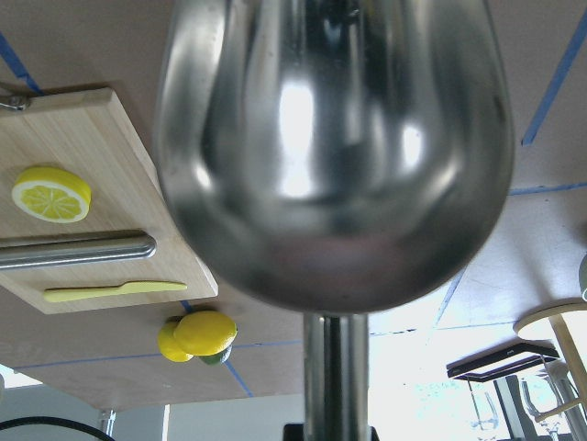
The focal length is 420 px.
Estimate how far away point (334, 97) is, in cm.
9.5
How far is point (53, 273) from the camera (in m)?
0.49
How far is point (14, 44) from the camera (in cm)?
27.7
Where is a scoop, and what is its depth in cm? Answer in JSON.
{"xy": [333, 135], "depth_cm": 9.6}
